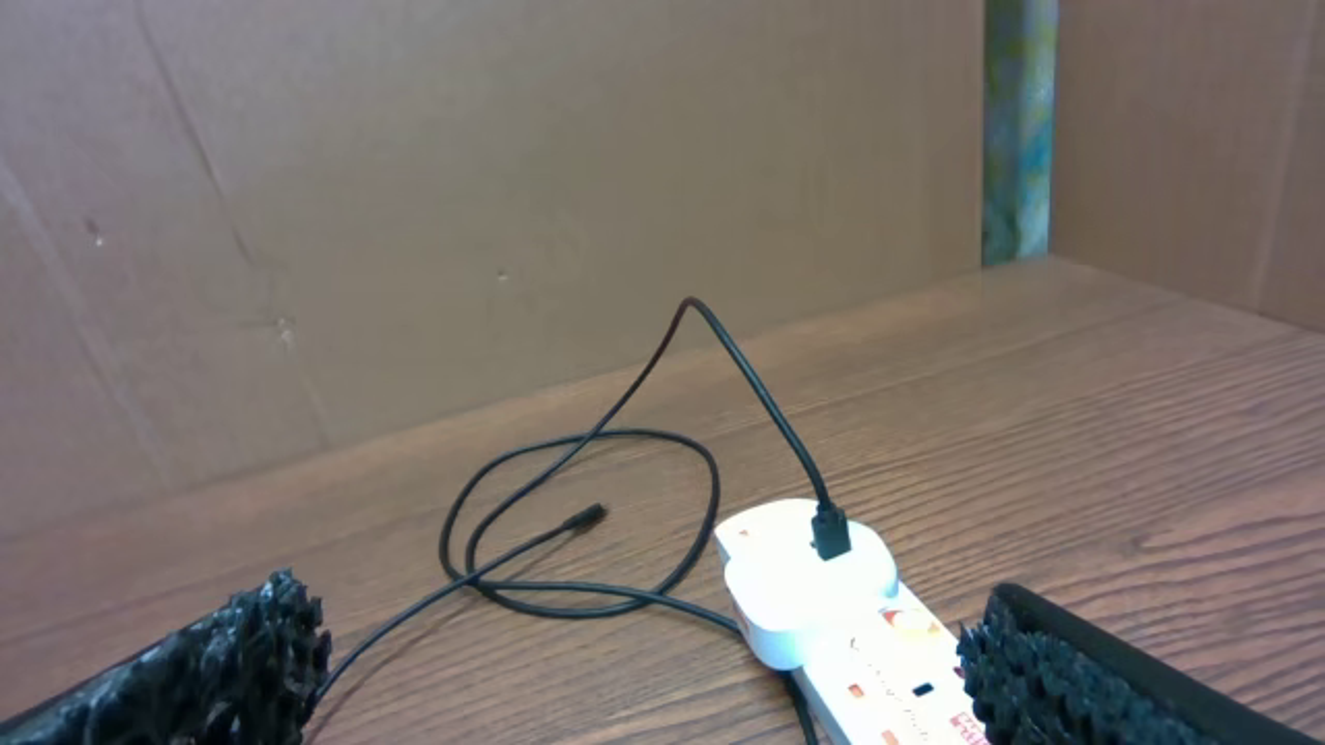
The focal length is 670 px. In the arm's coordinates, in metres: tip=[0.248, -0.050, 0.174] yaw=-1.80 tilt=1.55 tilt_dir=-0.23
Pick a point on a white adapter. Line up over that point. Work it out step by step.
White adapter: at (839, 628)
Where the gripper would land: below the image
Error right in the image ≈ 0.044 m
Error up in the image ≈ 0.127 m
Image right, in the arm's axes = (cos(yaw), sin(yaw)) = (cos(-1.80), sin(-1.80)) = (-0.227, -0.974)
Image up, in the arm's axes = (-sin(yaw), cos(yaw)) = (0.974, -0.227)
Move = error right · image right + error up · image up = 0.044 · (-0.227, -0.974) + 0.127 · (0.974, -0.227) = (0.114, -0.072) m
Goal = tip + move = (0.248, -0.050) + (0.114, -0.072) = (0.362, -0.122) m
Distance to move = √(0.114² + (-0.072)²) = 0.135 m
Lined up before the move (within 0.02 m)? 0.135 ≥ 0.02, so no
